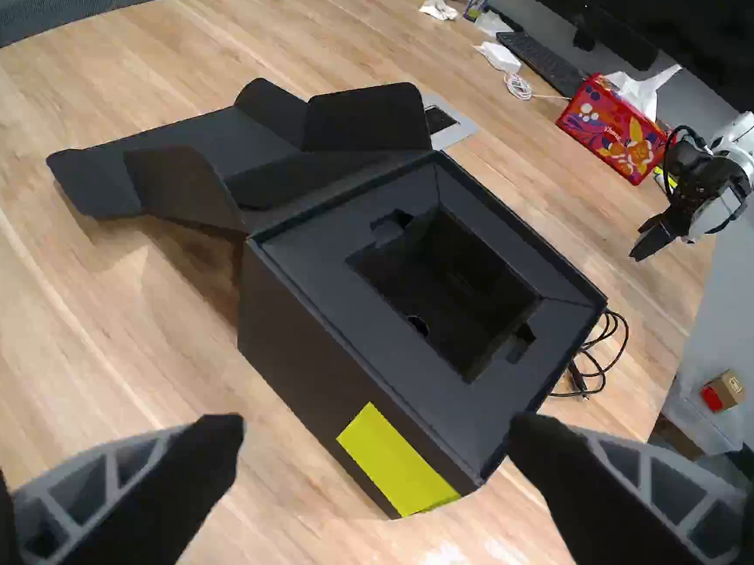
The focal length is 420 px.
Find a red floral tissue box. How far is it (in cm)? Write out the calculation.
Location: (598, 117)
Endpoints: (596, 154), (633, 107)
Span in the image = √((633 − 596)² + (154 − 107)²) = 60 px
Physical span ≈ 11.9 cm
Distance = focal length × physical span / span in the image = 420 × 11.9 / 60 = 83.3 cm
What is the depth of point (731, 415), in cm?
140.2
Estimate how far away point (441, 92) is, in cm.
81.0
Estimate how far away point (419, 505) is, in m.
0.281
